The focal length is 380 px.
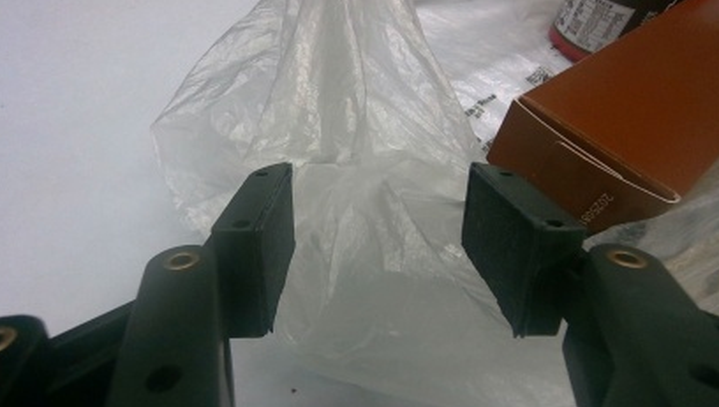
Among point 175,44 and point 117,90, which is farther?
point 175,44

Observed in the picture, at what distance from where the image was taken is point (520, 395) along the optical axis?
0.381 ft

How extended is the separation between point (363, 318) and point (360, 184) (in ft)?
0.164

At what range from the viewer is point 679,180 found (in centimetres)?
9.9

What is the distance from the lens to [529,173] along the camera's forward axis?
0.403 ft

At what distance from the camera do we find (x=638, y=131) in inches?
4.32

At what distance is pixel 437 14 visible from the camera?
0.255 metres

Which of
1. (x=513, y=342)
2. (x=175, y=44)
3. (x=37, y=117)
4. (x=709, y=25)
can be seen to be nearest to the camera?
(x=513, y=342)

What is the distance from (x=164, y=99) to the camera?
191 millimetres

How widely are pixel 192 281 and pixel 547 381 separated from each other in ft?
0.358

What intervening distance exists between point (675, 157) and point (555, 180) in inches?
1.16

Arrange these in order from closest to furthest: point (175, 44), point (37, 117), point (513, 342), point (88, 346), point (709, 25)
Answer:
point (88, 346), point (513, 342), point (709, 25), point (37, 117), point (175, 44)

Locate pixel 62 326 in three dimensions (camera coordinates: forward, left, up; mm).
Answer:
(121, 96, -40)

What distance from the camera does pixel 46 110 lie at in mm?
181

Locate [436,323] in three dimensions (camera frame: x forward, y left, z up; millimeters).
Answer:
(126, -25, -40)

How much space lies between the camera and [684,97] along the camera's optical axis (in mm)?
121

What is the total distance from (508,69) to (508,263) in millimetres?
173

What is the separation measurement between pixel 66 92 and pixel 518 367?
0.236m

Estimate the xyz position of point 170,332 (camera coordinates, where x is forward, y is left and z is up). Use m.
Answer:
(0.055, 0.028, -0.019)

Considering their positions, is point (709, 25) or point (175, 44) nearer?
point (709, 25)

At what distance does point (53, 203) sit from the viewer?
0.150 metres

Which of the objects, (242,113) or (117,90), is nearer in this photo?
(242,113)

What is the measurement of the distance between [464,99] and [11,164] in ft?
0.693
